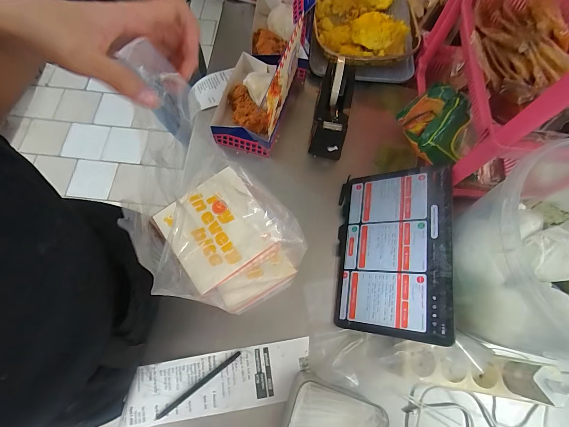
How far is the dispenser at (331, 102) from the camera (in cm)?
53.2
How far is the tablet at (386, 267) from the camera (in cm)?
44.2
